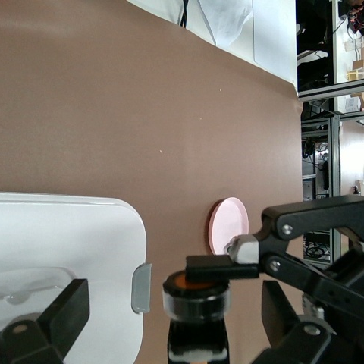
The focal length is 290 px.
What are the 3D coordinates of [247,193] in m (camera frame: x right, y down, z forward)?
(0.204, 0.037, 0.906)

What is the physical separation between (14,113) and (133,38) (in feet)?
0.923

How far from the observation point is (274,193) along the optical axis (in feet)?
3.450

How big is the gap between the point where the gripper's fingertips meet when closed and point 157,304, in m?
0.500

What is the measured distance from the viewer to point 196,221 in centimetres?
72.0

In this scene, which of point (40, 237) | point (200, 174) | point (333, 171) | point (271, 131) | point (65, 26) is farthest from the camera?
point (333, 171)

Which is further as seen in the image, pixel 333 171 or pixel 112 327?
pixel 333 171

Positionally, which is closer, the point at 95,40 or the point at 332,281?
the point at 332,281

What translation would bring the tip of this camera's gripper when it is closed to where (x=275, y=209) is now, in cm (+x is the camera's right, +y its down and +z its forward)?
(6.9, -4.5, 3.8)

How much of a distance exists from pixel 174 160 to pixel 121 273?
0.342 m

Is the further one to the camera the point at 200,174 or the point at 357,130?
the point at 357,130

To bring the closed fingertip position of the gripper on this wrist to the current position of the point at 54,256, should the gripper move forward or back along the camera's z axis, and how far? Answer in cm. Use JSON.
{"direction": "forward", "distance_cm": 14.5}

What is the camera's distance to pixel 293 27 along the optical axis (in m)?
1.208

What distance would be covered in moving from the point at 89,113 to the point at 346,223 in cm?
44.2

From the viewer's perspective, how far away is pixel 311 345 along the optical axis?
0.307ft

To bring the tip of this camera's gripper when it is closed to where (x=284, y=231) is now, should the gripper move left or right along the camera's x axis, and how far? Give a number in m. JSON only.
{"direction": "right", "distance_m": 0.071}

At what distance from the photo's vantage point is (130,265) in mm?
378

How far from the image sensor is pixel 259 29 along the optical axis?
985 mm

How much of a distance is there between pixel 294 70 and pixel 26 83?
1.102 metres

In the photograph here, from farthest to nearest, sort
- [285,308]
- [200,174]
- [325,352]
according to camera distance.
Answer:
[200,174] > [285,308] > [325,352]

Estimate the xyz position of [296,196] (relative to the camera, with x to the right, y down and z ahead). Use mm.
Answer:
(482, 62, 1210)

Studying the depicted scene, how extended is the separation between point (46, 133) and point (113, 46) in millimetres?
214

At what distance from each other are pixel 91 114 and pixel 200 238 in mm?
393

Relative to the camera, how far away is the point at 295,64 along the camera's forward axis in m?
1.227

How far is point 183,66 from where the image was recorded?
692mm

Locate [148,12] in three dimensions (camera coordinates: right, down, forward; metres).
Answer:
(-0.069, -0.349, 0.611)

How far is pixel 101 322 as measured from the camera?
347mm
